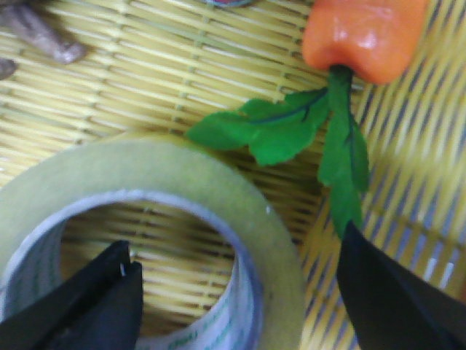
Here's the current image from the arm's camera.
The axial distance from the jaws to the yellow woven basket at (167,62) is 6.4 cm.
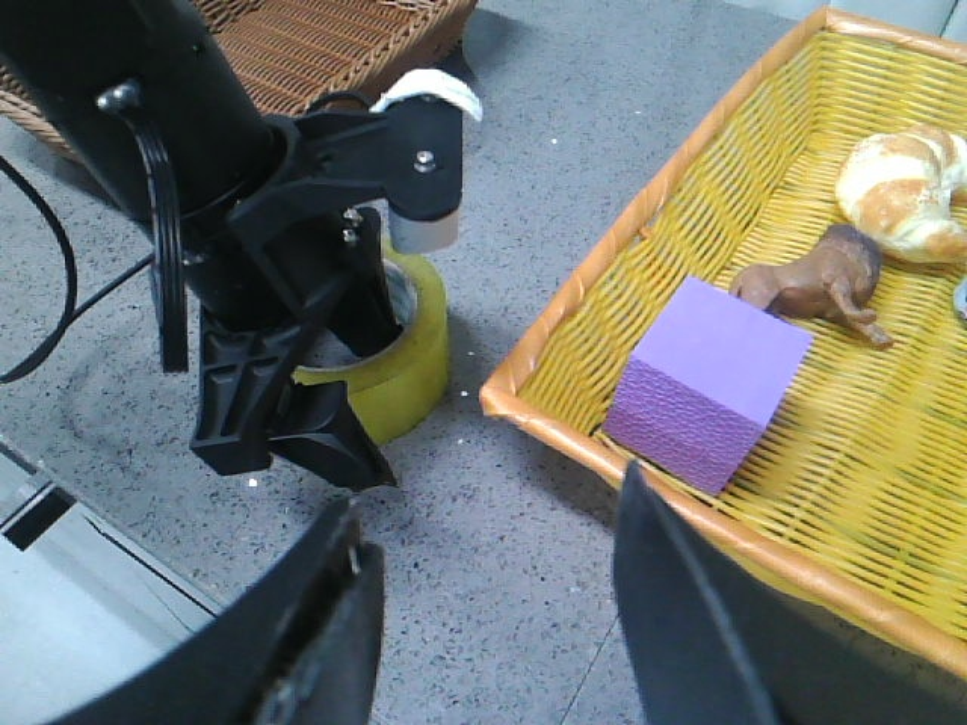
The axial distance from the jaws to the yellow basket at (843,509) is 19.3 cm.
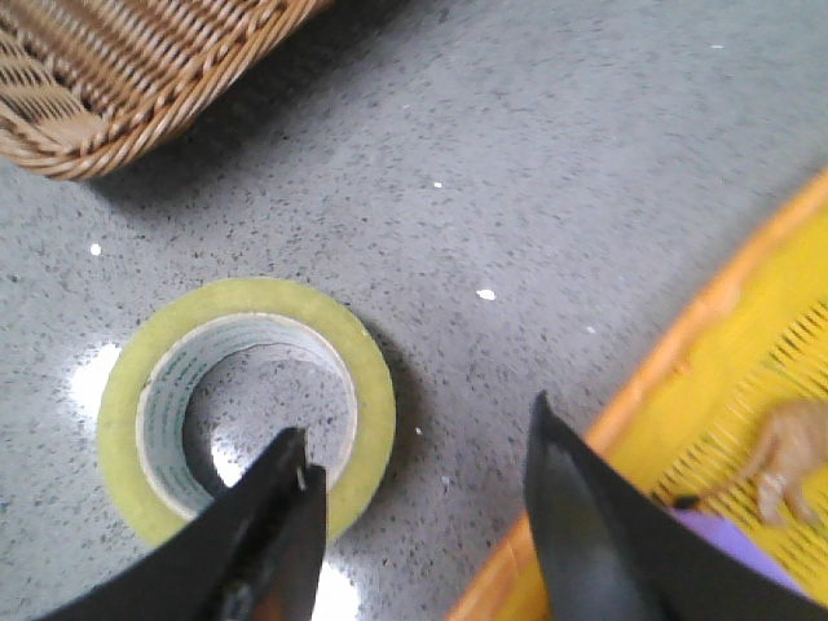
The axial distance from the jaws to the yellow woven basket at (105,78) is 22.5 cm.
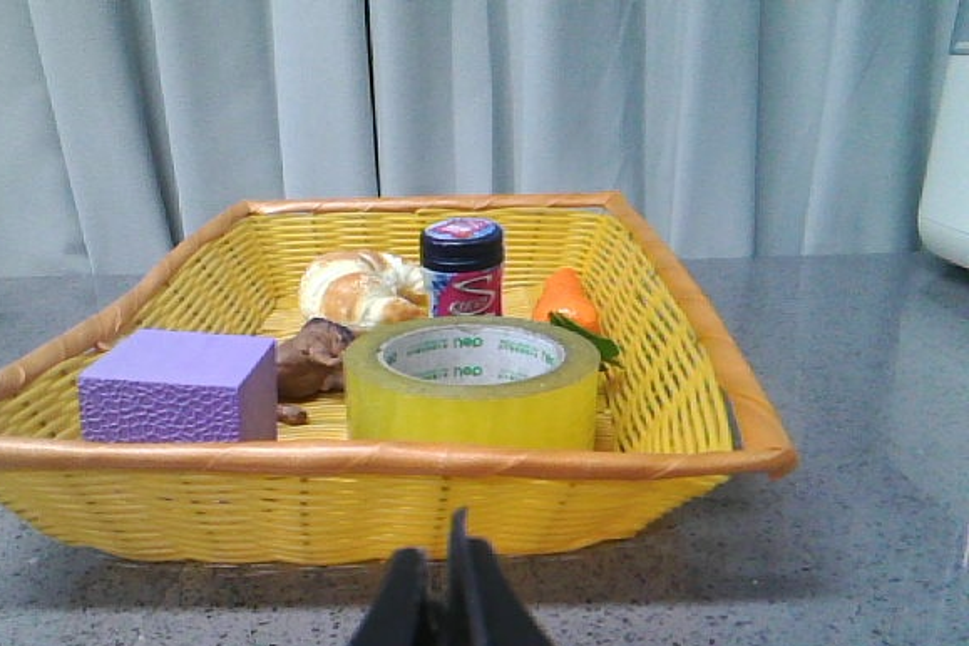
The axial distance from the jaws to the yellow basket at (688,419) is 19.5 cm.
